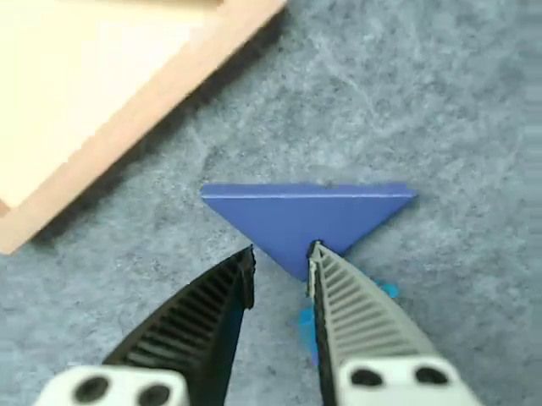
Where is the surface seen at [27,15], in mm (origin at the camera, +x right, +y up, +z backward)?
(-55, 43, -87)

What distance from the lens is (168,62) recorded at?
8.5 centimetres

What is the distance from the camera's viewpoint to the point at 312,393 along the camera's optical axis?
15.0 cm

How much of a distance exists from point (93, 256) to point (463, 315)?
12.3 centimetres

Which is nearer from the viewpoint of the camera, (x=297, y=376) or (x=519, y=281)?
(x=519, y=281)

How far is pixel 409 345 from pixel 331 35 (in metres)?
0.071

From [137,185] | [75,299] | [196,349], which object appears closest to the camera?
[196,349]

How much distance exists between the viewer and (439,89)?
0.094 meters

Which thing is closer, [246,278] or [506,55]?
[506,55]

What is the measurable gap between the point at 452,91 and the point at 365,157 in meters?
0.026

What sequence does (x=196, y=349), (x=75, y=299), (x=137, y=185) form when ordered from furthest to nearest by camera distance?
(x=75, y=299) > (x=137, y=185) > (x=196, y=349)

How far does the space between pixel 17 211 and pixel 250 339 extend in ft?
0.276

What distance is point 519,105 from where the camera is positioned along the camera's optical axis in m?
0.095

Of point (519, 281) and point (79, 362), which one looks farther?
point (79, 362)

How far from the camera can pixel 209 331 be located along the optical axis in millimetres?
92

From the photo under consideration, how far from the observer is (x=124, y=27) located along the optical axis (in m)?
0.088

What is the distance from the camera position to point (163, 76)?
0.086 meters

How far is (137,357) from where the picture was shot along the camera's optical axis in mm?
83

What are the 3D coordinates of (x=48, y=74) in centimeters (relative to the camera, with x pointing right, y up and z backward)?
(-5.4, 3.1, -9.3)

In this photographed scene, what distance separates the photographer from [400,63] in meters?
0.091

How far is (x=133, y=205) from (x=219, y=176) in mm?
28

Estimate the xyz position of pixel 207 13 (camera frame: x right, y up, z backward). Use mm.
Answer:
(-14, 42, -85)

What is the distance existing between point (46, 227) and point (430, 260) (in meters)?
0.119
